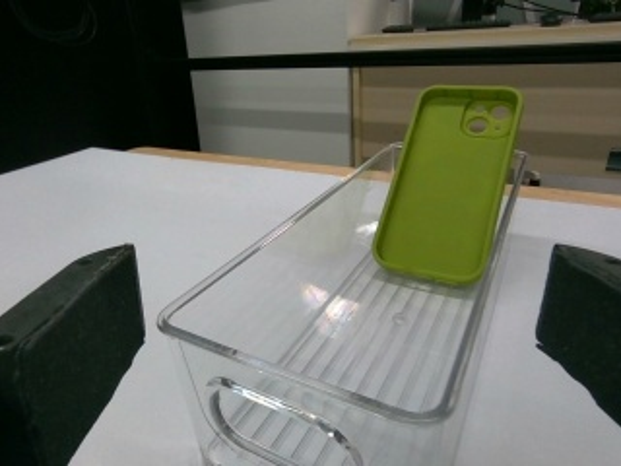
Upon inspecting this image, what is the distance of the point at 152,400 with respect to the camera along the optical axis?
202 mm

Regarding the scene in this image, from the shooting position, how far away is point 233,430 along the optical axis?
0.520 feet

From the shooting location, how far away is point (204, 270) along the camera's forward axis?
313 millimetres

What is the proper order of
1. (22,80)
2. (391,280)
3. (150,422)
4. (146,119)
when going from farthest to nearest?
(146,119) → (22,80) → (391,280) → (150,422)

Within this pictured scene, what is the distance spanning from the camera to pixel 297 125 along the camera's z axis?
165.3 centimetres

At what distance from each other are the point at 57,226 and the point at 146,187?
0.385 feet

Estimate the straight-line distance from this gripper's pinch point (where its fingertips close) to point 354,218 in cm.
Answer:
17.8

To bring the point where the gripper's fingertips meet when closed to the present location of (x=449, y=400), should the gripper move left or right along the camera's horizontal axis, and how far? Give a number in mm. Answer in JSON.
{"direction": "right", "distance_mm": 28}

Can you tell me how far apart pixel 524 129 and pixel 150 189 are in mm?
1205

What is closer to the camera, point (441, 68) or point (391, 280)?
point (391, 280)

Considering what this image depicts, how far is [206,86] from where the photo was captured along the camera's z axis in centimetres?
178.8

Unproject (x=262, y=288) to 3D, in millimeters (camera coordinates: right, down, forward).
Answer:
(-22, 26, 198)

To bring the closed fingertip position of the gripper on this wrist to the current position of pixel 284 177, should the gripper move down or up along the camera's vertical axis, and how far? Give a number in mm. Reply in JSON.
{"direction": "up", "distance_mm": 72}

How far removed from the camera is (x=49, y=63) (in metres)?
1.37

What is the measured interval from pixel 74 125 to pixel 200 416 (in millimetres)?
1597

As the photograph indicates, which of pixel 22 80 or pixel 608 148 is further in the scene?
pixel 22 80

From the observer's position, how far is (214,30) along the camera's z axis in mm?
1638

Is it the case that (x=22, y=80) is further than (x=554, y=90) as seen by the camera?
Yes

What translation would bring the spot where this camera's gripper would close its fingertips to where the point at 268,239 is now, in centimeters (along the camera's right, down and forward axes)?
(-2.6, -0.3, 8.3)

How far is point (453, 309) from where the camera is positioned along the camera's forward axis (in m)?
0.26

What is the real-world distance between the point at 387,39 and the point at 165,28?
78.5cm

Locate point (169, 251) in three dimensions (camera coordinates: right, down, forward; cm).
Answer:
(-11.6, 1.5, 34.5)

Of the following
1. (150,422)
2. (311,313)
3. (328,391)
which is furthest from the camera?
(311,313)

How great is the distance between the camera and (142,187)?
504mm

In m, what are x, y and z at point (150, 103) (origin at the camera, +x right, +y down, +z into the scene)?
(-0.597, -0.482, 1.555)

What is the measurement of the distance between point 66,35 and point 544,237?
1.59 m

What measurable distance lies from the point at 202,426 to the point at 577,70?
4.544 ft
